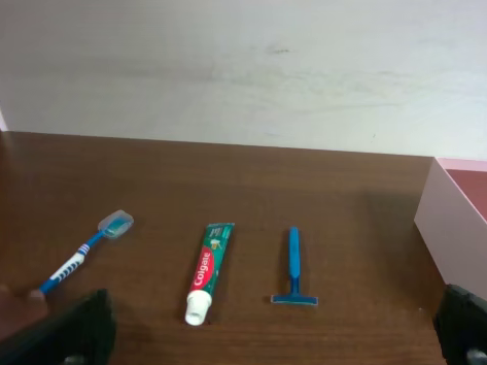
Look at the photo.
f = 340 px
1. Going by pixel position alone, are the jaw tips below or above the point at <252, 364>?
Above.
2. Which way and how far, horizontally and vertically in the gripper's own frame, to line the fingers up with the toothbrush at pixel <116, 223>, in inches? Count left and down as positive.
7.4, 5.3
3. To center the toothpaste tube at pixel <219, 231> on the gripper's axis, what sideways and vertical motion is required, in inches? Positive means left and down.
2.6, 5.5
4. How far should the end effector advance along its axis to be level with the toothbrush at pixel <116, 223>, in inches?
10.0
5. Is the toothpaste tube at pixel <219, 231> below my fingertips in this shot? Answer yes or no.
No.
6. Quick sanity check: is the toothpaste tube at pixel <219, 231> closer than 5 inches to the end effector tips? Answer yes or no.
No.
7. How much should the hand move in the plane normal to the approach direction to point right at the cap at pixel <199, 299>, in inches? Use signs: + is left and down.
2.7, 5.5
